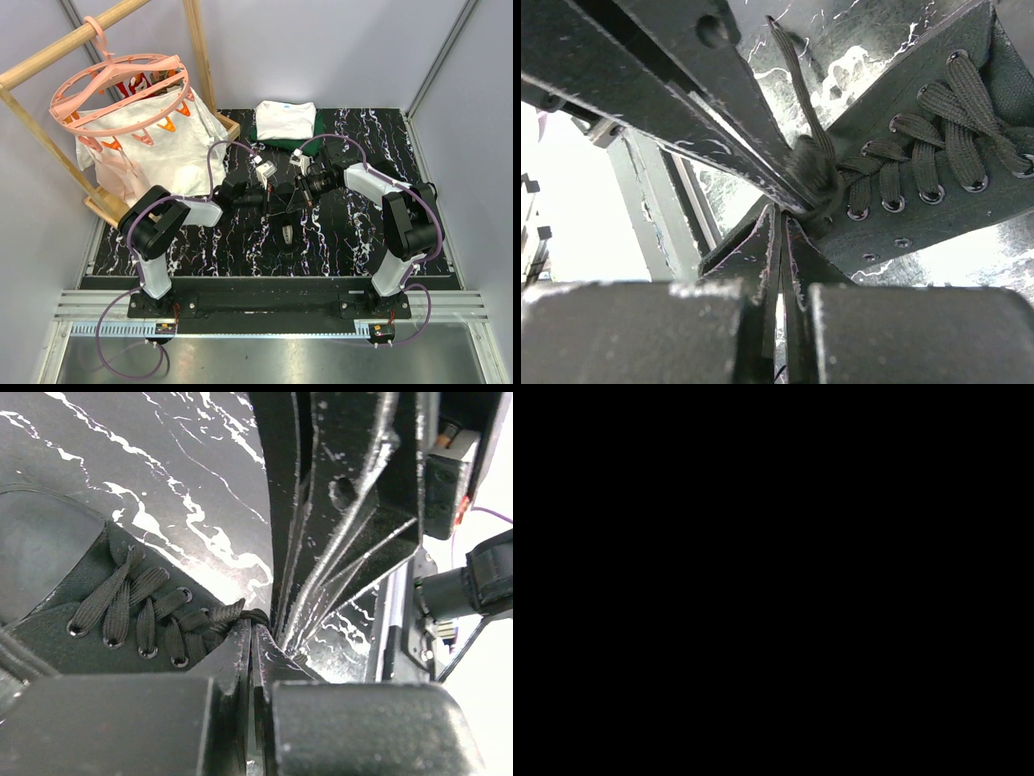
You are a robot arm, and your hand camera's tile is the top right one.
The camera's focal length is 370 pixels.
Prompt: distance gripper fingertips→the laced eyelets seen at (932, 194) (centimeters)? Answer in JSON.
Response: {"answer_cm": 6.0}

